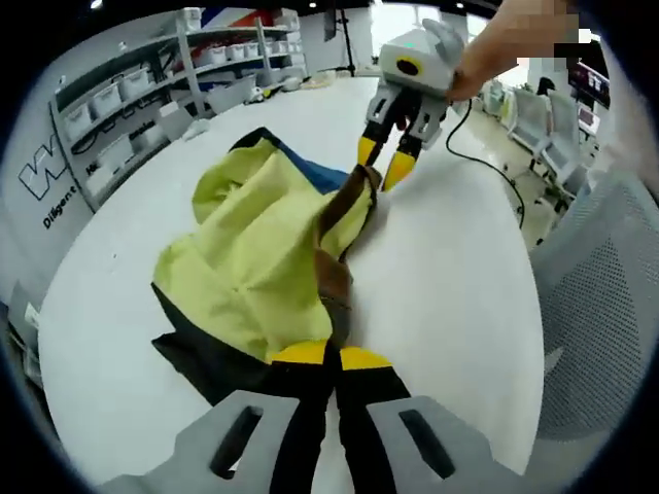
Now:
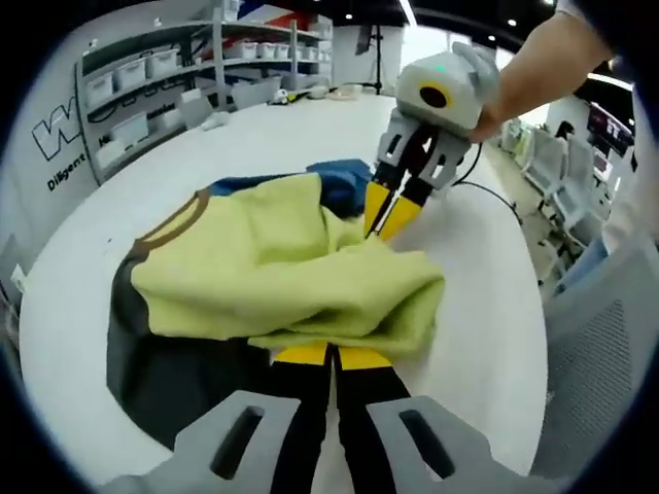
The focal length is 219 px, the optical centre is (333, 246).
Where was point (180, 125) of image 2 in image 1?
[163, 139]
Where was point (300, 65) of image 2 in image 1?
[271, 60]
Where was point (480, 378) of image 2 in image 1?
[469, 321]
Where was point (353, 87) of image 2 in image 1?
[327, 74]
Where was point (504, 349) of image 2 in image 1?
[491, 293]
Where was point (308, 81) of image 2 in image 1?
[282, 75]
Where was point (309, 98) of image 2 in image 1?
[284, 91]
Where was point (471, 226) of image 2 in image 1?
[447, 186]
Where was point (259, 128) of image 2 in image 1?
[240, 128]
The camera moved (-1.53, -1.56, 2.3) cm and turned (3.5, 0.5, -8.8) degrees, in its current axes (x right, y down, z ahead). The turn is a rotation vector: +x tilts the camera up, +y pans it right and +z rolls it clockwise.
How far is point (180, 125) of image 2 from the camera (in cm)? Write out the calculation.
Same point in image 1: (163, 139)
Lens distortion: too large to triangulate
Depth by eye: about 147.8 cm
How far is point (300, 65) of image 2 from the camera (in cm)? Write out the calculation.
Same point in image 1: (271, 60)
Lens distortion: too large to triangulate
Depth by eye: about 315.0 cm
